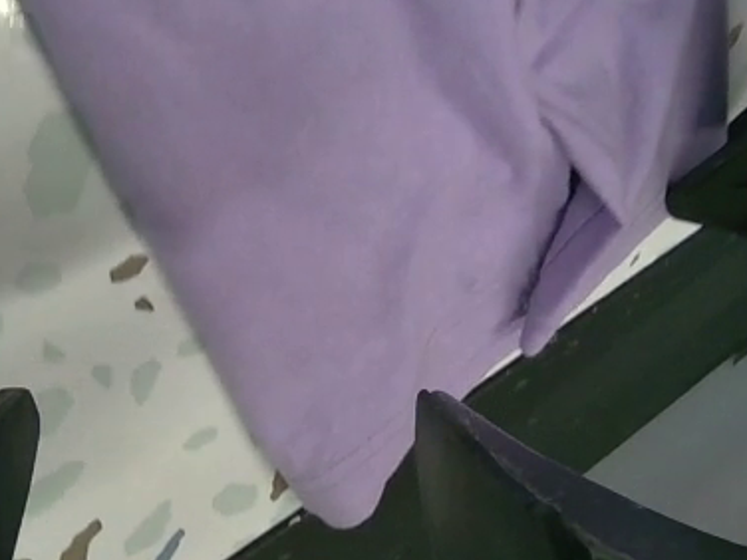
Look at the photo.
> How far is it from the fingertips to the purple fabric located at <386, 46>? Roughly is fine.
Around 4 inches to the purple fabric located at <386, 46>.
